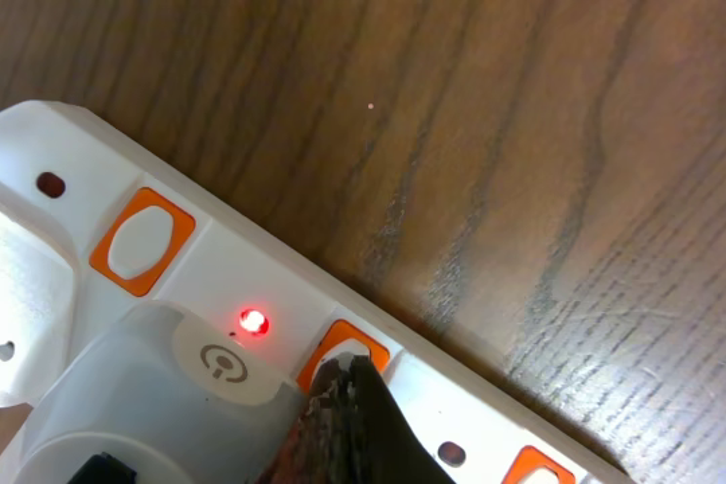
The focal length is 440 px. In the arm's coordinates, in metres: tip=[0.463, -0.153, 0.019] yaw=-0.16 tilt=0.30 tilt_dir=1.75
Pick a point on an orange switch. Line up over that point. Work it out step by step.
Orange switch: at (334, 344)
Spot straight below the gripper: (337, 346)
Offset right in the image: about 0.001 m
Offset up in the image: about 0.009 m
Image right, in the arm's axes = (cos(yaw), sin(yaw)) = (cos(-0.16), sin(-0.16)) = (0.987, -0.159)
Image up, in the arm's axes = (-sin(yaw), cos(yaw)) = (0.159, 0.987)
Move = offset right * image right + offset up * image up = 0.001 * (0.987, -0.159) + 0.009 * (0.159, 0.987) = (0.002, 0.009) m
Goal = tip + move = (0.463, -0.153) + (0.002, 0.009) = (0.465, -0.144) m
Length of the move = sqrt(0.002^2 + 0.009^2) = 0.009 m
Already lined up (within 0.02 m)? 0.009 < 0.02, so yes
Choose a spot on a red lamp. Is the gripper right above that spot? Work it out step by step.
Red lamp: at (253, 321)
Spot straight below the gripper: (337, 346)
Offset right in the image: about -0.018 m
Offset up in the image: about 0.014 m
Image right, in the arm's axes = (cos(yaw), sin(yaw)) = (cos(-0.16), sin(-0.16)) = (0.987, -0.159)
Image up, in the arm's axes = (-sin(yaw), cos(yaw)) = (0.159, 0.987)
Move = offset right * image right + offset up * image up = -0.018 * (0.987, -0.159) + 0.014 * (0.159, 0.987) = (-0.016, 0.017) m
Goal = tip + move = (0.463, -0.153) + (-0.016, 0.017) = (0.447, -0.136) m
Length of the move = sqrt((-0.016)^2 + 0.017^2) = 0.023 m
Lined up (within 0.02 m)? 0.023 >= 0.02, so no
